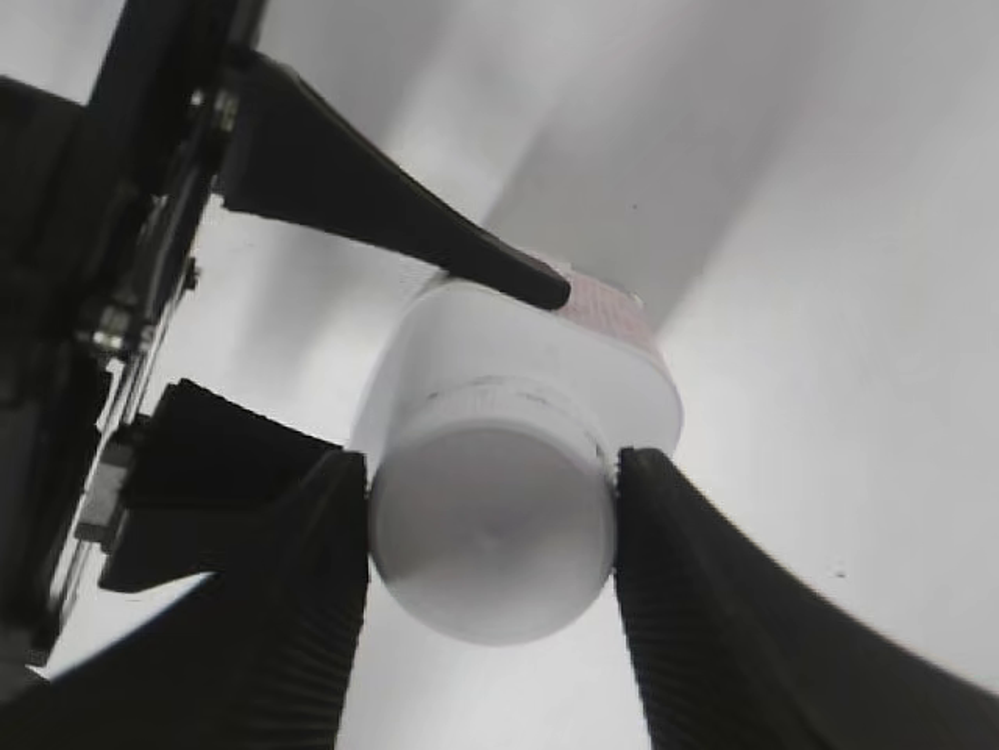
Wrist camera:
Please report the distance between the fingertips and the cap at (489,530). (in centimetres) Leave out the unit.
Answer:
0.4
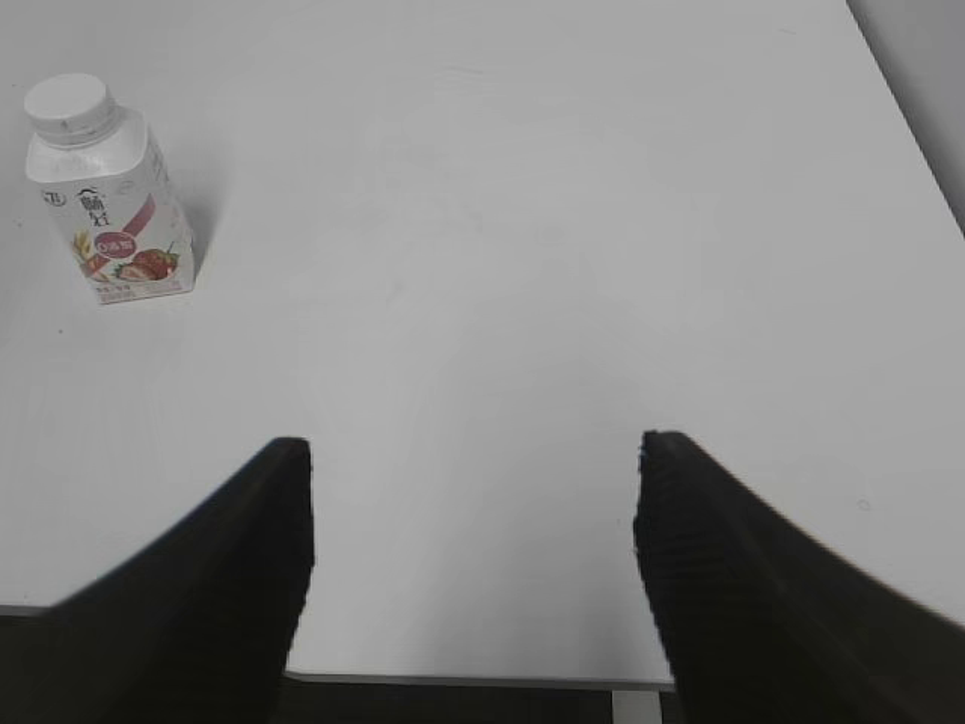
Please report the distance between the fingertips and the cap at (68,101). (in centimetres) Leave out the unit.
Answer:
32.5
